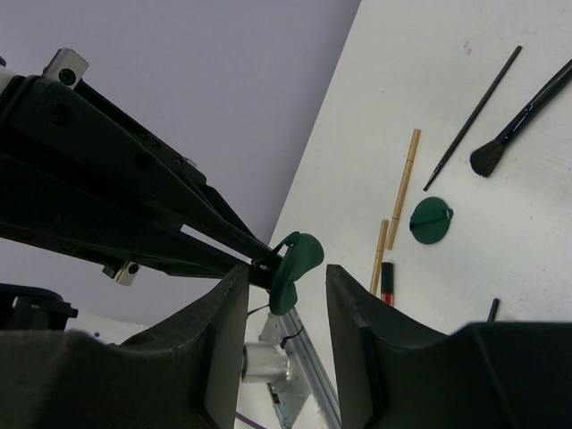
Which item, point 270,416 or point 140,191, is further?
point 270,416

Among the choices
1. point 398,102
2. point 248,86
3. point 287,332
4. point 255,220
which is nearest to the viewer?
point 398,102

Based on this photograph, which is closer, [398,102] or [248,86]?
[398,102]

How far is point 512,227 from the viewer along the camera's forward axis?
1.002ft

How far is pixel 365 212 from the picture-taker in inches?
19.54

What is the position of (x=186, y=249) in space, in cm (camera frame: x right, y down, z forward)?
(-4.5, 1.4, 15.2)

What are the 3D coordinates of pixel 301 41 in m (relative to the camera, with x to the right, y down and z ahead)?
(0.021, -0.330, 0.657)

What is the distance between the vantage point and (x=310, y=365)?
0.535m

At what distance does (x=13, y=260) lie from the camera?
653 millimetres

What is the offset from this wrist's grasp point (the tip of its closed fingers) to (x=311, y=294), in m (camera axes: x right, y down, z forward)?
(0.037, 0.106, 0.439)

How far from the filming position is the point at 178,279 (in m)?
0.821

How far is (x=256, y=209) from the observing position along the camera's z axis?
796 mm

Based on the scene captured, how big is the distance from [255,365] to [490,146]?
460 mm

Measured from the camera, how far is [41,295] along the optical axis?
40.8 centimetres

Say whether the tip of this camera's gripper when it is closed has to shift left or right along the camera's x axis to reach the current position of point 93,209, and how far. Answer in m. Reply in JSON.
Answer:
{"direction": "left", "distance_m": 0.075}

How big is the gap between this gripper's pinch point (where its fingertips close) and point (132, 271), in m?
0.100

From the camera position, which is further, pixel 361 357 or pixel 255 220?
pixel 255 220

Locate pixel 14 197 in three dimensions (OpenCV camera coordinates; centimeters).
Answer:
(-9.7, -0.7, 12.2)

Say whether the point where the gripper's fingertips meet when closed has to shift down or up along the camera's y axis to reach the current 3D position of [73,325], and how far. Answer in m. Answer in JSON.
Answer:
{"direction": "down", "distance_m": 0.110}

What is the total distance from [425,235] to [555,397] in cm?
38.0

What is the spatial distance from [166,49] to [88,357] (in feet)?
2.185

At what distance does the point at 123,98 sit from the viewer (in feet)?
2.012

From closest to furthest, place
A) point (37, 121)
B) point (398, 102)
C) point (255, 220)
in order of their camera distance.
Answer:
point (37, 121), point (398, 102), point (255, 220)

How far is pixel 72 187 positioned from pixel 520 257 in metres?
0.325

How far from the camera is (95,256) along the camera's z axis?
17.7cm

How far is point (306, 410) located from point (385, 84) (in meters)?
0.496

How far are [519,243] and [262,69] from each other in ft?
1.748
